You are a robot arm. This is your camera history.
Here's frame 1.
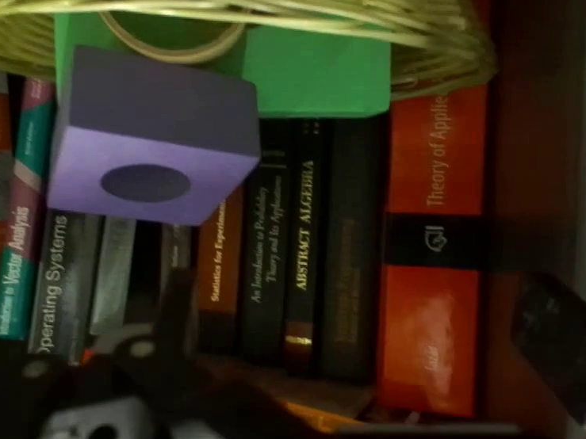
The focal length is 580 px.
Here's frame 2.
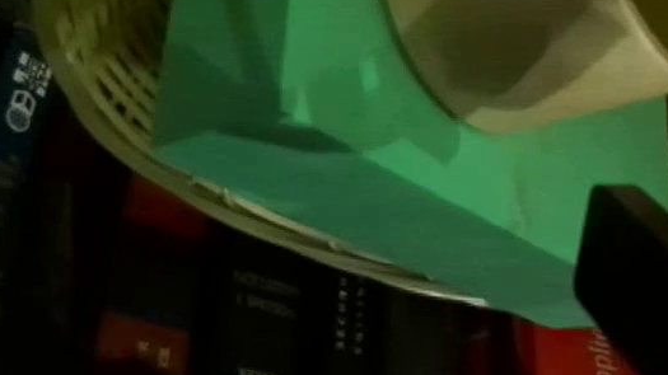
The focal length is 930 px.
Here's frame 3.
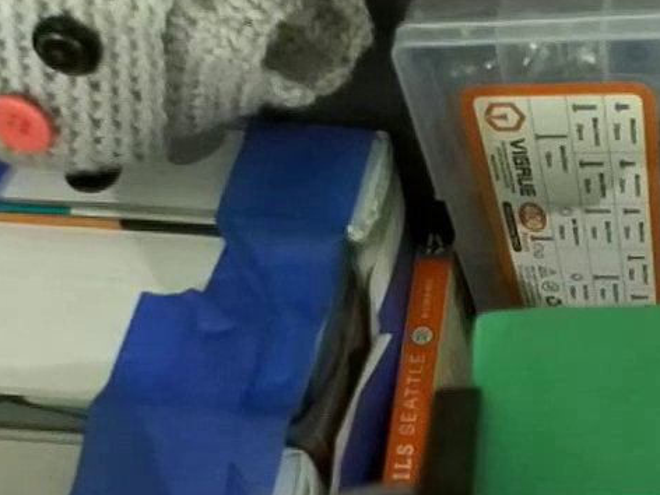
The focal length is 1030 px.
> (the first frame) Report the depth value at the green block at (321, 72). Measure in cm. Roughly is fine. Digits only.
27
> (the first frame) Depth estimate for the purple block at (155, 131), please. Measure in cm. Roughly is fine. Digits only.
21
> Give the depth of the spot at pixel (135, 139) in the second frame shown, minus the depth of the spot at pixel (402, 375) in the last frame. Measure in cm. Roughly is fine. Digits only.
-15
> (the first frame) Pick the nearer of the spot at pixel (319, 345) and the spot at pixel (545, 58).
spot at pixel (545, 58)
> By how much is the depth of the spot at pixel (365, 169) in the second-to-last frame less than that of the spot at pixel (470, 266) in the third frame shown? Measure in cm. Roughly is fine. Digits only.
22
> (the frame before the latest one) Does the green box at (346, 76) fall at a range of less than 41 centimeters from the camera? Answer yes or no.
yes
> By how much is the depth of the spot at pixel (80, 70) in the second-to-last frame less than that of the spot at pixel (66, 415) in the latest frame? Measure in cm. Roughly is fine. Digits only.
14
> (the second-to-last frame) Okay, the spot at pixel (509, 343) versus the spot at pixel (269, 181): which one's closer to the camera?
spot at pixel (269, 181)
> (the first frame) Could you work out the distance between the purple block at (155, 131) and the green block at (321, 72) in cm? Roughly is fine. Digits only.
9
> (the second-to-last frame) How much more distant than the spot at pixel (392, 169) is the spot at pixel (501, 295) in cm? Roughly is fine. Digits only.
7
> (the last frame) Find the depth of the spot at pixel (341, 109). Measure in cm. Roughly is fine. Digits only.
38
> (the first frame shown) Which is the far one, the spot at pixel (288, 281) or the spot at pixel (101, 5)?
spot at pixel (288, 281)
